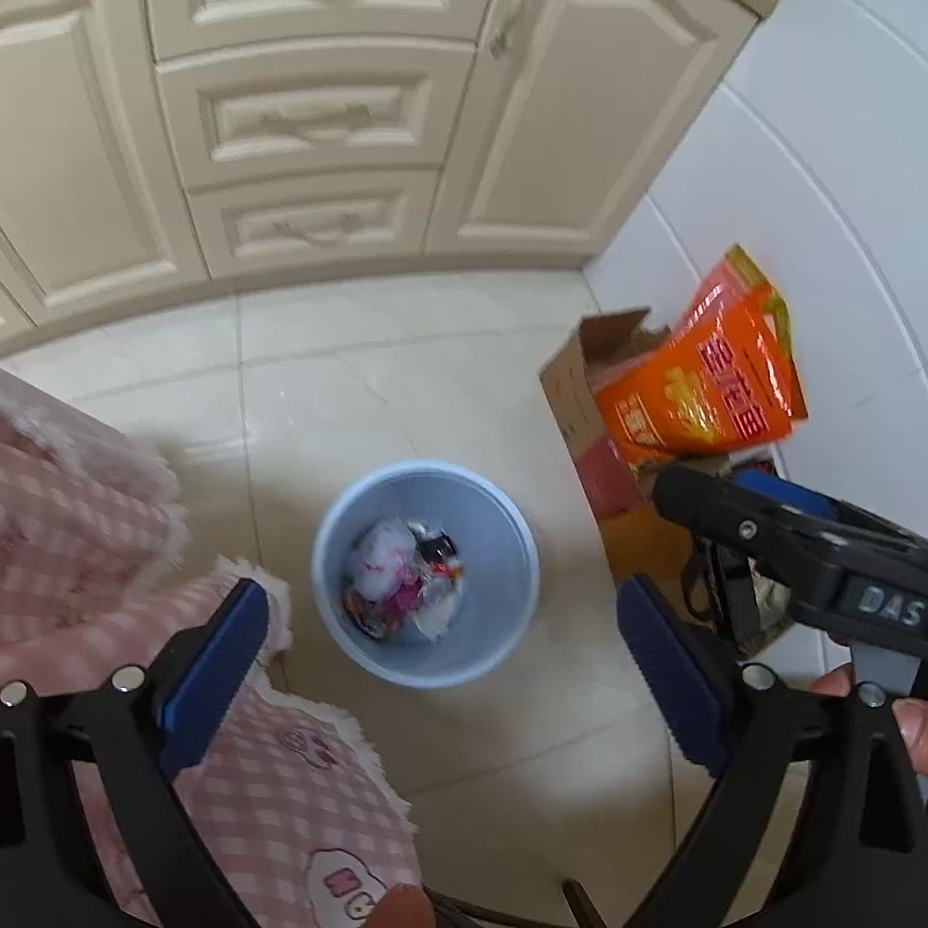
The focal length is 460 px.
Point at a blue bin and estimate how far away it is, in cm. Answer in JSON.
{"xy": [488, 530], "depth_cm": 59.1}
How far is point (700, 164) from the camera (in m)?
0.587
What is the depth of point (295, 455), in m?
0.762
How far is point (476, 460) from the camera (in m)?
0.827
